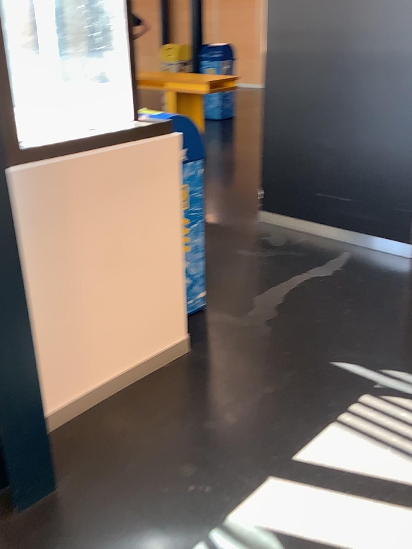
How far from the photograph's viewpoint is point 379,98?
3671 mm

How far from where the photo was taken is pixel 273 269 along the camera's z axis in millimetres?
3791

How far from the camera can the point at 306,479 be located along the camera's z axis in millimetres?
2100

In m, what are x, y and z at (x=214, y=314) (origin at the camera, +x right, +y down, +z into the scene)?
(0.04, 0.22, 3.27)

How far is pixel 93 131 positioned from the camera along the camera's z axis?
2.36 metres

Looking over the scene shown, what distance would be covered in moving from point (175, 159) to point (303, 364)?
1120 millimetres

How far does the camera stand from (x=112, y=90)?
7.86ft

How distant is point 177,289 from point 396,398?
110cm

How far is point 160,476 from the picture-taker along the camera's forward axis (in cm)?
213

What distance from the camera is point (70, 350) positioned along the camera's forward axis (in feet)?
7.82

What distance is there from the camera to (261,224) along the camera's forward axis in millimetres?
4503

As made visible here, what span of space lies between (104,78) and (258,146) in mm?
2237

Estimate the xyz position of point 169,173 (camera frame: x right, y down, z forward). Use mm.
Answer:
(-163, -446, 2637)

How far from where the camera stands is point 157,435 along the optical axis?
2343 millimetres

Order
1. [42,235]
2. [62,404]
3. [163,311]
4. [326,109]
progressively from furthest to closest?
[326,109] > [163,311] > [62,404] > [42,235]

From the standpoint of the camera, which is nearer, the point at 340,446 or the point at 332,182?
the point at 340,446

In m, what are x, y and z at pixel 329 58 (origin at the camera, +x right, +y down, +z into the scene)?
(0.79, -1.38, 3.81)

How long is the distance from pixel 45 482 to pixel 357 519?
1051 millimetres

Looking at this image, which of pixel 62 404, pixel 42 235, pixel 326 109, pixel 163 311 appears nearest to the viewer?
pixel 42 235

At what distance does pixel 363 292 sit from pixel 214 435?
153 centimetres

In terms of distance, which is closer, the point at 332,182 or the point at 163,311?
the point at 163,311

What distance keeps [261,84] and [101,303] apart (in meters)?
2.45
